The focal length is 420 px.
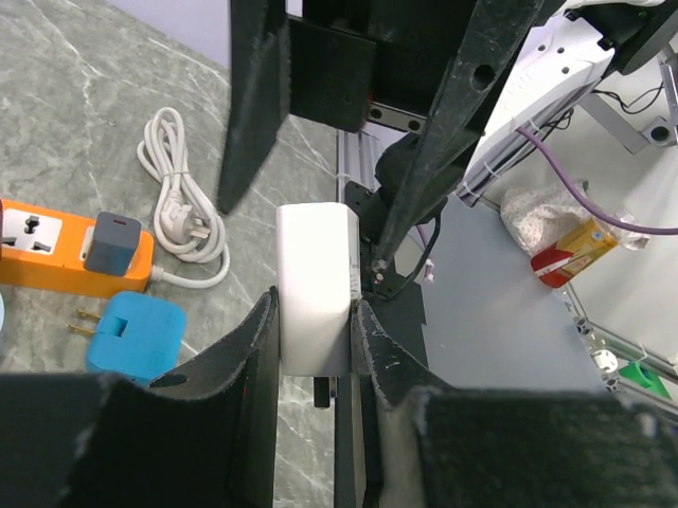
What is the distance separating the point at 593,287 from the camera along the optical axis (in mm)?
1138

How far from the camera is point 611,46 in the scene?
1.320ft

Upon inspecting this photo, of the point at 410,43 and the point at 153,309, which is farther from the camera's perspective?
the point at 153,309

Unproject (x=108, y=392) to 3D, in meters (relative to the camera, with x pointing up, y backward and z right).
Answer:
(-0.011, -0.033, -0.019)

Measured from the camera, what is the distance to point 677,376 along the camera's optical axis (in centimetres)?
86.5

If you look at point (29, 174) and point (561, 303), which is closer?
point (29, 174)

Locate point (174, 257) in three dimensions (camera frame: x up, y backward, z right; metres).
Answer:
(-0.001, -0.367, -0.145)

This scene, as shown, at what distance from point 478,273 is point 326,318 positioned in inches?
23.21

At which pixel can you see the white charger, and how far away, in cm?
(315, 291), 13.7 cm

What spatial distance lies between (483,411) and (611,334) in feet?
3.025

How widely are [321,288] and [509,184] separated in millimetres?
848

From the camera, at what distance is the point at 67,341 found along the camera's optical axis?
28.1 cm

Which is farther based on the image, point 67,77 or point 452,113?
point 67,77

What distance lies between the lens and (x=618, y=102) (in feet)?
2.330

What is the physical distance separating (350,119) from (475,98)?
75mm

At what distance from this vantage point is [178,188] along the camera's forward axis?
0.391 m

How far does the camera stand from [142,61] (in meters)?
0.533

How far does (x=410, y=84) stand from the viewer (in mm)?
186

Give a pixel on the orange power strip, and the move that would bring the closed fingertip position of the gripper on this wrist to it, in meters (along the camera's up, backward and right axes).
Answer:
(58, 255), offset (0.018, -0.133, -0.186)

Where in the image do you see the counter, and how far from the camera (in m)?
(64, 95), 0.420 m
